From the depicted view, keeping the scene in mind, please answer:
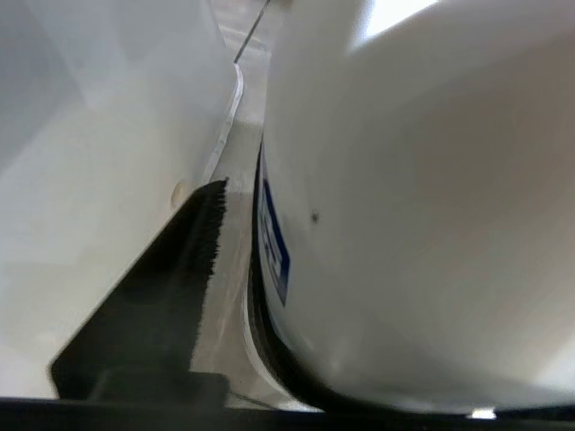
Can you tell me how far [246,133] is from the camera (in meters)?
0.338

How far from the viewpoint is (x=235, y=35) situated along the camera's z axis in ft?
1.265

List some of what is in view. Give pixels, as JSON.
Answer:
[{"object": "small blue label", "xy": [275, 251]}]

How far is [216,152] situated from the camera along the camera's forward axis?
1.103 ft

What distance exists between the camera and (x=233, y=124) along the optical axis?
339mm
